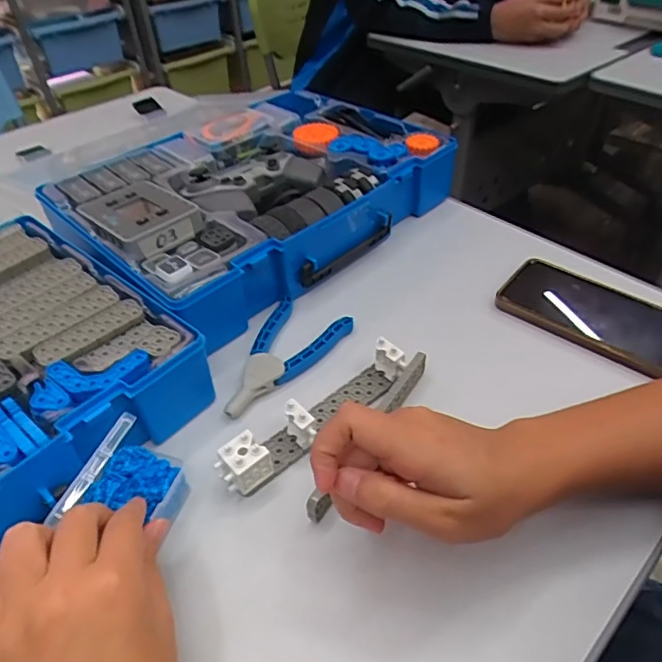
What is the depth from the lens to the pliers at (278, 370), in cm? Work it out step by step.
Opposite edges: (232, 418), (346, 316)
Physical size parallel to the image plane ~ 12.4 cm
Size in the image = sqrt((346 - 232)**2 + (418 - 316)**2) = 153 px
Focal length ~ 530 px
Depth = focal length * physical size / size in the image = 530 * 12.4 / 153 = 43.0 cm
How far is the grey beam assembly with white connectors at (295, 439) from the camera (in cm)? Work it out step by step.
Opposite edges: (223, 479), (402, 351)
Physical size parallel to the image plane ~ 15.6 cm
Size in the image = sqrt((402 - 223)**2 + (479 - 351)**2) = 220 px
Depth = focal length * physical size / size in the image = 530 * 15.6 / 220 = 37.6 cm
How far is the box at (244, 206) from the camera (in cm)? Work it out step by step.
Opposite edges: (119, 270), (455, 140)
Physical size parallel to the image plane ~ 37.3 cm
Size in the image = sqrt((455 - 119)**2 + (270 - 140)**2) = 360 px
Depth = focal length * physical size / size in the image = 530 * 37.3 / 360 = 54.9 cm
